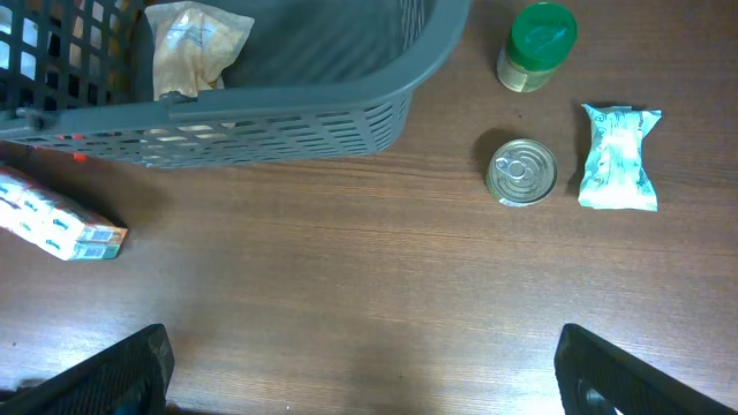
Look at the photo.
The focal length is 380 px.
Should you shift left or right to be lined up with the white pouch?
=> right
